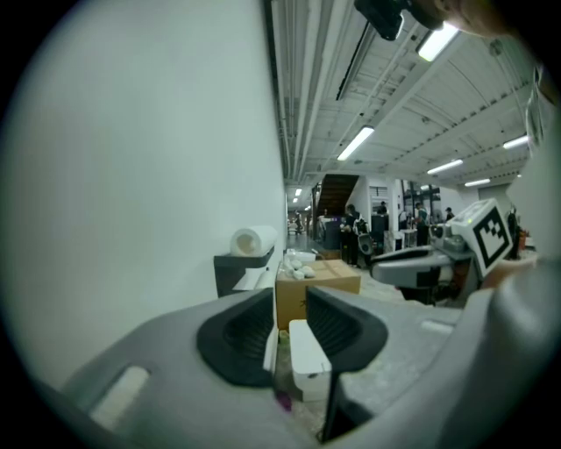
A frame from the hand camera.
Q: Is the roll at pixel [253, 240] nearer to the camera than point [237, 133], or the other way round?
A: Depth-wise, of point [237, 133] and the roll at pixel [253, 240], the nearer is the roll at pixel [253, 240].
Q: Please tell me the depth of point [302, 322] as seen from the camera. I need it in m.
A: The camera sees point [302, 322] at a depth of 0.734 m.
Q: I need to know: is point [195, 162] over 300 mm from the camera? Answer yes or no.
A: No.
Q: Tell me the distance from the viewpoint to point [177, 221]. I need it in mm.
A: Along the camera's viewing axis, point [177, 221] is 136 mm out.
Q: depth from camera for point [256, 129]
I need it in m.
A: Point [256, 129] has a depth from the camera of 0.500 m.
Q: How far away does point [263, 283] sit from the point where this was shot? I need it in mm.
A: Point [263, 283] sits 268 mm from the camera.
